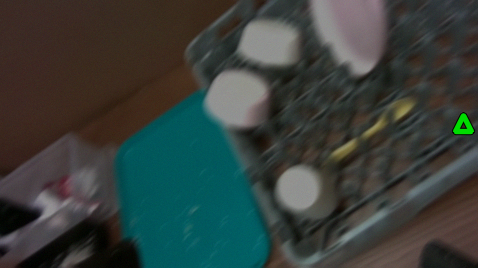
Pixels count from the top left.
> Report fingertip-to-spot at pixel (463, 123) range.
Distance is 44.1 cm.
